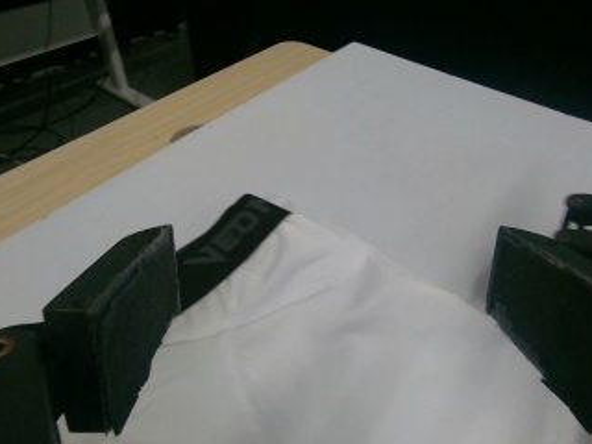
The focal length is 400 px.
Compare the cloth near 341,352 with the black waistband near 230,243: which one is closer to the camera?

the cloth

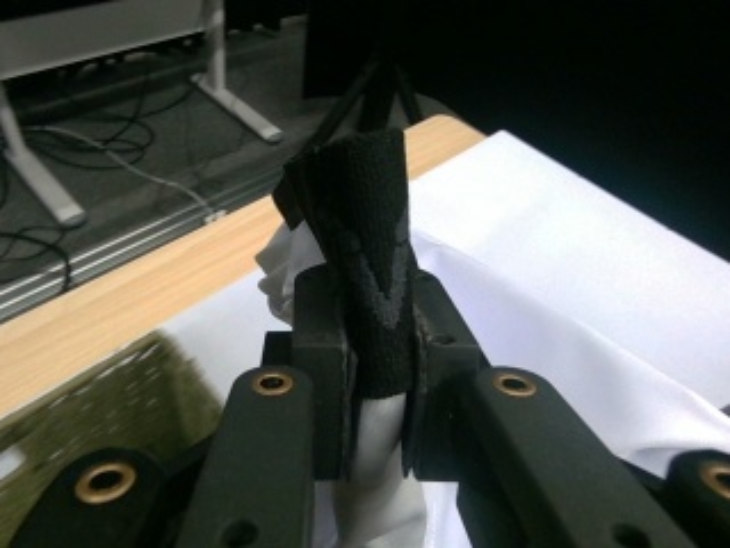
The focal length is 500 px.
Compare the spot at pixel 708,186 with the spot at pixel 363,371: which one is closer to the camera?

the spot at pixel 363,371

